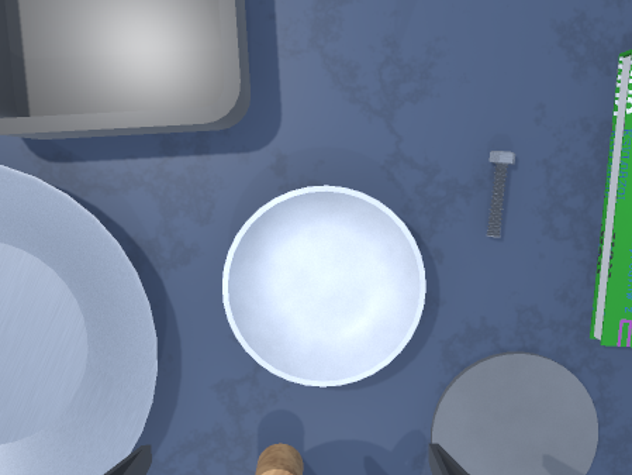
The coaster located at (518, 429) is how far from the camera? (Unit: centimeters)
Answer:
~31.9 cm.
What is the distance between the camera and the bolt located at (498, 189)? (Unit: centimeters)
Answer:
~29.6 cm.
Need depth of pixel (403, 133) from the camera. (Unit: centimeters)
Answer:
~30.2 cm.
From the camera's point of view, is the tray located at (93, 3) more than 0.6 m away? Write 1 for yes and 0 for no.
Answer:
0
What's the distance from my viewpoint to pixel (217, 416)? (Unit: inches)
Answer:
~12.7 in.
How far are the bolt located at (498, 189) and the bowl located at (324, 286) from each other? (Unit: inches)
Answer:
~4.4 in.
